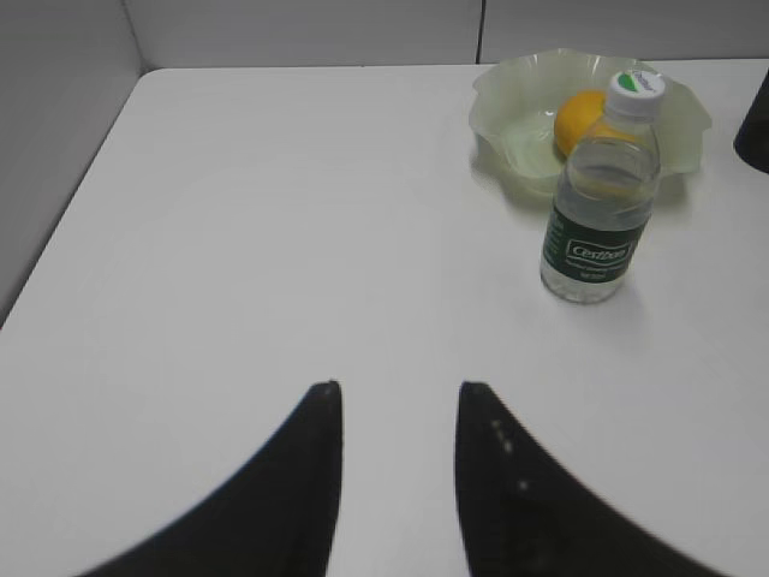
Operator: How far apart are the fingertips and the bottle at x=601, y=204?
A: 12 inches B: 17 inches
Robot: A
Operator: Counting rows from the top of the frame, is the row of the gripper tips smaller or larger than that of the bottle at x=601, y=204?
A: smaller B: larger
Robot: B
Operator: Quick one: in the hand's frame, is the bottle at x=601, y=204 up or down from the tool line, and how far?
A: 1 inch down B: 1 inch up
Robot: A
